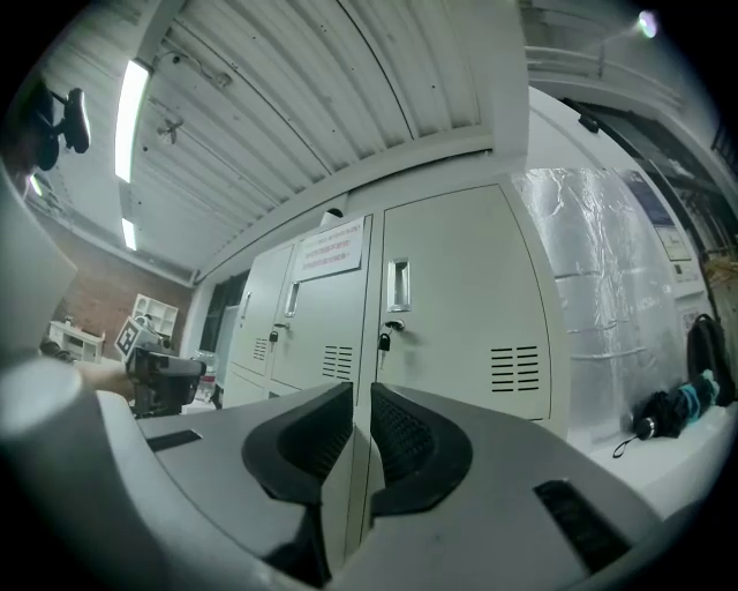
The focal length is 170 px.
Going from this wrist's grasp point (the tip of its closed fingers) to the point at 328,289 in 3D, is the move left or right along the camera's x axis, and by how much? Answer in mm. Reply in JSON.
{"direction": "left", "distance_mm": 81}

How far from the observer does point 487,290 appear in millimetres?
236

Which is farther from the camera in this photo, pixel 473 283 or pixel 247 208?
pixel 247 208

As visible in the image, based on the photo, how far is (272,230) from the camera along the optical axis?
1736mm

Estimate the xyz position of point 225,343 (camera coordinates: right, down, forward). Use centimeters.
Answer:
(-216.4, 73.1, 221.1)

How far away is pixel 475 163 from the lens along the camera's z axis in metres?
0.85

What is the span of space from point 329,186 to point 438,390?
5.240 ft

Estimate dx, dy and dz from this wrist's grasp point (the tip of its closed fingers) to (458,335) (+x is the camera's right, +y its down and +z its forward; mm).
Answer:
(145, 5, 131)

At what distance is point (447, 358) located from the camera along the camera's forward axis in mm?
233

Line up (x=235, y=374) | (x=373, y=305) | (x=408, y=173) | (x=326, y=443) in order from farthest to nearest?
(x=408, y=173) > (x=235, y=374) > (x=373, y=305) > (x=326, y=443)

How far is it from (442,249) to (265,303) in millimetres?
526

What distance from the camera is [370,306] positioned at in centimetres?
32.7

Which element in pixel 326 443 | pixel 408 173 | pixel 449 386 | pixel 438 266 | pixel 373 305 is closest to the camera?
pixel 326 443

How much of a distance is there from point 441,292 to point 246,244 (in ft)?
8.21

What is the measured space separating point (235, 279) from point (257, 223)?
1.50 m

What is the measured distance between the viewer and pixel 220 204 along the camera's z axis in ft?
5.17

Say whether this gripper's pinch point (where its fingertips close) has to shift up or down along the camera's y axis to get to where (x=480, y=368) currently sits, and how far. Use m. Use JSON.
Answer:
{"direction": "down", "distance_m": 0.048}

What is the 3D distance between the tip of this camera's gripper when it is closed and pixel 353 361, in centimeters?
21.0

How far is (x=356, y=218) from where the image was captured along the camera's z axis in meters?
0.44

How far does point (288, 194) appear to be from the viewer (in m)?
1.55

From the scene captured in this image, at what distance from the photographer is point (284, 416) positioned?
0.06 meters

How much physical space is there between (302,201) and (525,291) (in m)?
1.77

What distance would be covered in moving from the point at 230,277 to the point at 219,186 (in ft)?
6.70

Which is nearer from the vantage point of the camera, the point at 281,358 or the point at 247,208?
the point at 281,358

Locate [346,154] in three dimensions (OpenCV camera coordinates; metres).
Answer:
(-0.153, -1.138, 1.163)

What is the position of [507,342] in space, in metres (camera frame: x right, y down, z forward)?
(0.199, 0.065, 0.199)
